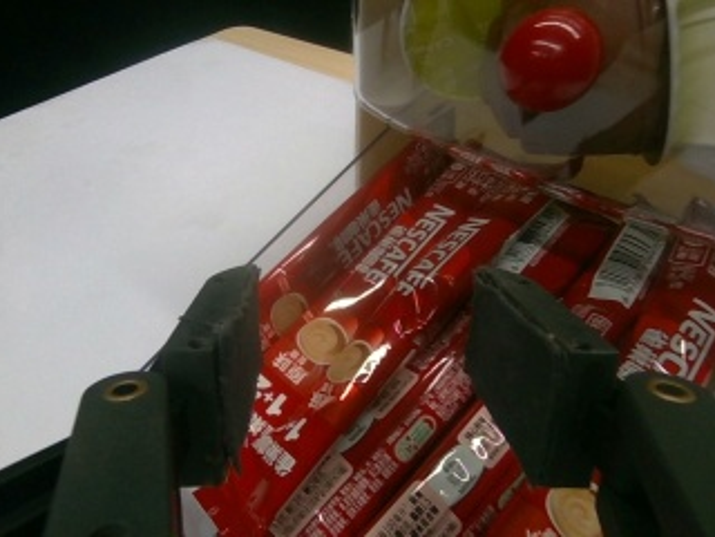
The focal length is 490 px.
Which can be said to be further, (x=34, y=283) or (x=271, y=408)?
(x=34, y=283)

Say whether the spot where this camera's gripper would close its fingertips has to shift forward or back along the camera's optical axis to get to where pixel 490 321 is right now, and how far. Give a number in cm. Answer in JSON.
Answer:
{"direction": "back", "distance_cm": 2.2}

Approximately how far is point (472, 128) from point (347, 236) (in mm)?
53

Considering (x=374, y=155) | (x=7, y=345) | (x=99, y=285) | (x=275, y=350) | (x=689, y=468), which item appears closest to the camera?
(x=689, y=468)

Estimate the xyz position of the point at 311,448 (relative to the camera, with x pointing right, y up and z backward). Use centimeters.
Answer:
(-1.1, -4.4, -11.9)

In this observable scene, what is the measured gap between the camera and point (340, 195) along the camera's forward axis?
0.167m

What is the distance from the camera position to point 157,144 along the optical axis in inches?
13.01

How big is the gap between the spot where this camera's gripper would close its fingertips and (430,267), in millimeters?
39

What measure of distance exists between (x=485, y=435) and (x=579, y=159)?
0.230 feet

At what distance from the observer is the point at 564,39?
8.8 cm

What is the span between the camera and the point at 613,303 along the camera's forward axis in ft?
0.456

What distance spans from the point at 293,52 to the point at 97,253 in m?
0.289

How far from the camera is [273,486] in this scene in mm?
118

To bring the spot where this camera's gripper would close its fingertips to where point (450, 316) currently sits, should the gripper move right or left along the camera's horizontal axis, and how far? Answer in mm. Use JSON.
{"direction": "right", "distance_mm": 26}

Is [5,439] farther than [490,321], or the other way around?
[5,439]

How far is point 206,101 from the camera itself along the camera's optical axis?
1.225ft

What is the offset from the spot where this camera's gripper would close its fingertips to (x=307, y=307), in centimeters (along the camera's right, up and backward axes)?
(-1.6, -0.6, -3.9)

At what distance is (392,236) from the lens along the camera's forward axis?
0.165 metres

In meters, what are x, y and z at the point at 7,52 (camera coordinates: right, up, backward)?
(-0.334, 0.206, -0.436)

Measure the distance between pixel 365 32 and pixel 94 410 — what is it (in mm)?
119

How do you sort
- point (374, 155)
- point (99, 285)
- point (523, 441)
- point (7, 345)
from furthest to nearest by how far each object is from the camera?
point (99, 285) → point (7, 345) → point (374, 155) → point (523, 441)

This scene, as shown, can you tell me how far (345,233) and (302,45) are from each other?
37.2 centimetres

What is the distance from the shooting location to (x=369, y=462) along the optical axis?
0.401 ft

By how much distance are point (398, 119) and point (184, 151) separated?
0.751ft

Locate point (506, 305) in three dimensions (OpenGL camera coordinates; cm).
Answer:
(2.5, -0.6, -8.5)

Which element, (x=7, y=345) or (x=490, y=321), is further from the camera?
(x=7, y=345)

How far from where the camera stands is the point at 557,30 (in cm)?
8.8
